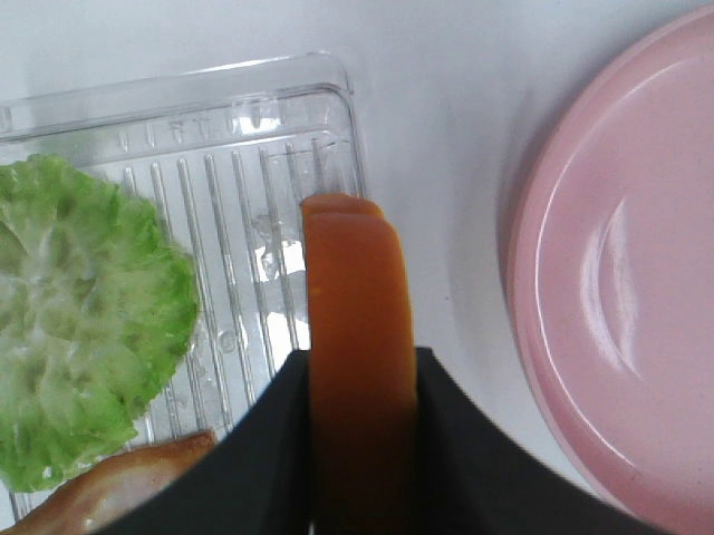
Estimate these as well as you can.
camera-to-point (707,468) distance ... 9.0 in
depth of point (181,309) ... 8.8 in
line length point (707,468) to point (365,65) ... 8.6 in
